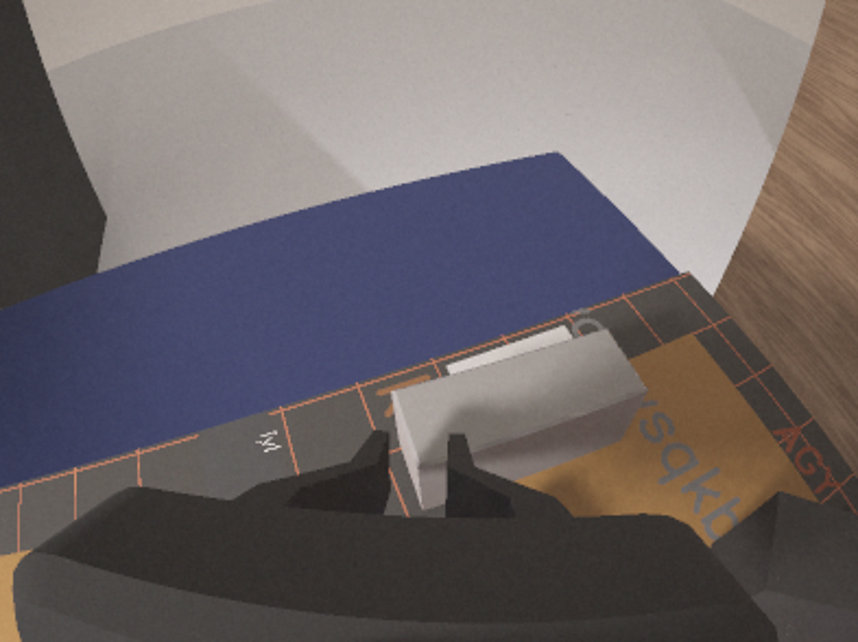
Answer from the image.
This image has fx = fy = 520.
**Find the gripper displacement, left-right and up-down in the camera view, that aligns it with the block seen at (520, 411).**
0.032m right; 0.008m up.

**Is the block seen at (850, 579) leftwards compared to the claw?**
No.

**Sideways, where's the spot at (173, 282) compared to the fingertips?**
0.153m left.

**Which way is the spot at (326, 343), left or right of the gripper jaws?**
Left.

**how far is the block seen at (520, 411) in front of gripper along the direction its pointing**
0.027m.

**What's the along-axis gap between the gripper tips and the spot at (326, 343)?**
0.100m.

